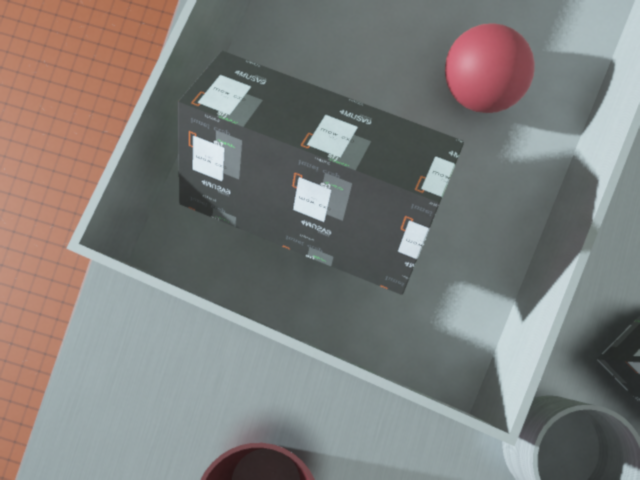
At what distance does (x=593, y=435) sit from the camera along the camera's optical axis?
55.5 cm

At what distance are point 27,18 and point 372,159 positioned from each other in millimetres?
1028

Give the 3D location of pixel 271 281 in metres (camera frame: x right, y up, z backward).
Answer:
(-0.038, -0.032, -0.571)

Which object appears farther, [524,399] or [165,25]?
[165,25]

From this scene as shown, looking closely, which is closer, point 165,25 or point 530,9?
point 530,9

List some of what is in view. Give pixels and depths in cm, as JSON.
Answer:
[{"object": "ball", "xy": [489, 68], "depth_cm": 52.8}]

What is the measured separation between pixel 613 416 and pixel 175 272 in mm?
332

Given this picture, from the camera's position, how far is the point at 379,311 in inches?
22.37

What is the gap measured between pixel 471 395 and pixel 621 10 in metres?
0.337

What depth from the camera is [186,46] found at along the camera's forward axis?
497 mm

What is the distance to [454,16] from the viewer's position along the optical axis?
600 mm

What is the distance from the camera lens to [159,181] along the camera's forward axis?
56.6 centimetres

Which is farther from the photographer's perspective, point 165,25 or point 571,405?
point 165,25

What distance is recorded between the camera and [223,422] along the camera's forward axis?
0.560m

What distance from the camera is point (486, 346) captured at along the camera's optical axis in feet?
1.854

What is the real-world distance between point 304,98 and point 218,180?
76mm

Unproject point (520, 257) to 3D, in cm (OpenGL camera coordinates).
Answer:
(15.7, -1.4, -57.4)

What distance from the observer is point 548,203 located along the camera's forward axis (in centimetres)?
58.0
